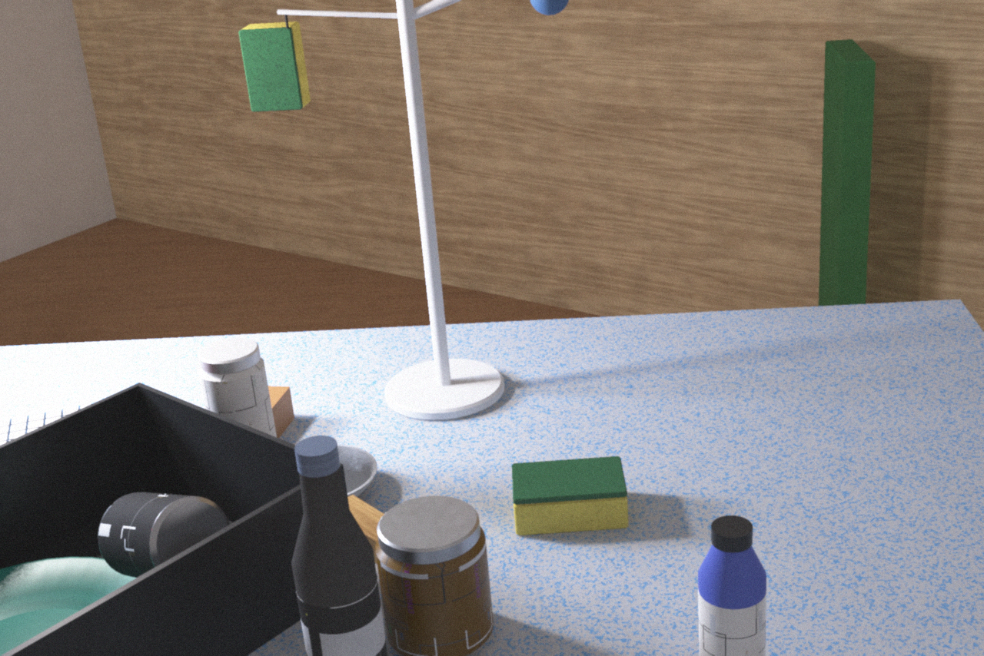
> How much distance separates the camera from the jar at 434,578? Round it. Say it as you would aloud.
One hundred centimetres.
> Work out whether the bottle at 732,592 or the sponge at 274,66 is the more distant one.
The sponge.
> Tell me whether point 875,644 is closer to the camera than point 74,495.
Yes.
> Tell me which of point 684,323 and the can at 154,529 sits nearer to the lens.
The can at 154,529.
